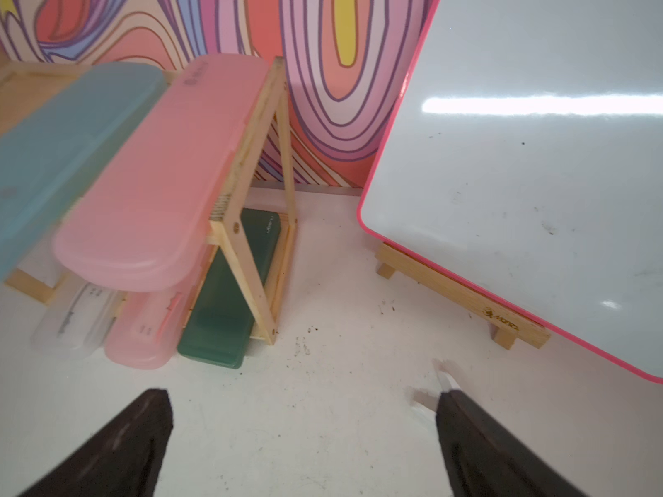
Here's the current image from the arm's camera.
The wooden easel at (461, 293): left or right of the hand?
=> right
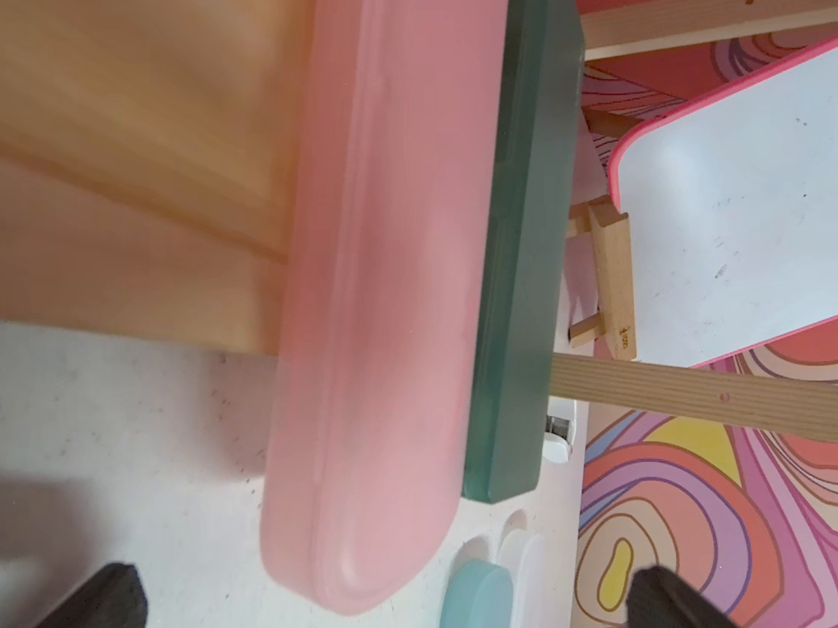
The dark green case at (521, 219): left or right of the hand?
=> right
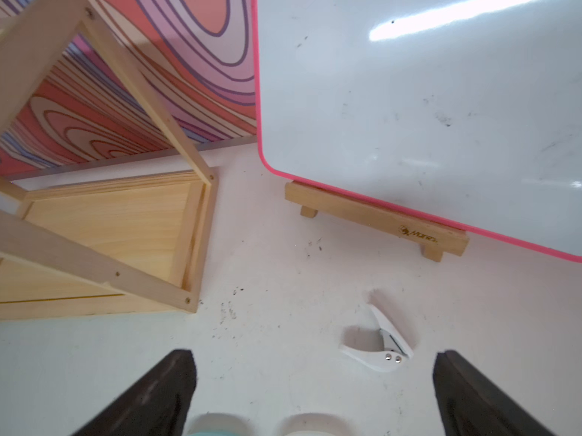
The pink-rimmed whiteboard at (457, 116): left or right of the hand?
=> right
